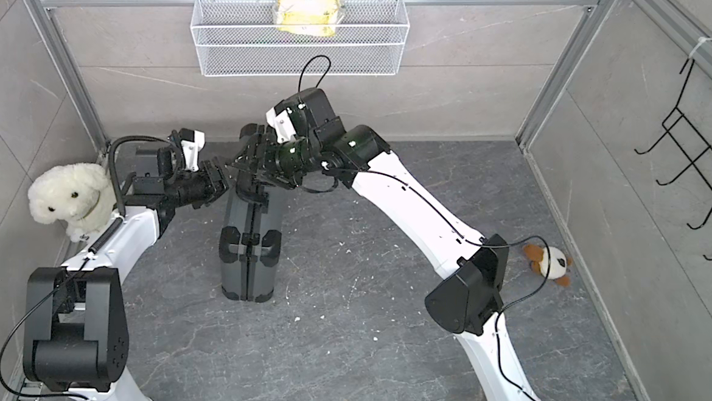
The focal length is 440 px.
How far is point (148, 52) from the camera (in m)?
1.058
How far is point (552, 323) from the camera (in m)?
0.908
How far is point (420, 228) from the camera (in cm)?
57.7
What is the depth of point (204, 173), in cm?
80.9
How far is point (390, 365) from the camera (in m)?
0.855
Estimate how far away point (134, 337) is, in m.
0.894
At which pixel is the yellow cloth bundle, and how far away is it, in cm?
(306, 5), 87.1 cm
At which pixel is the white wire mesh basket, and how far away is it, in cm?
(230, 34), 91.8 cm
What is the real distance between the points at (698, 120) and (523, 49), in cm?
39.5
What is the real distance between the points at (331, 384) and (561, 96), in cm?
90.0
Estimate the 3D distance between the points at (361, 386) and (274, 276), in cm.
27.2
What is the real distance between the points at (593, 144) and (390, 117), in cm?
47.1
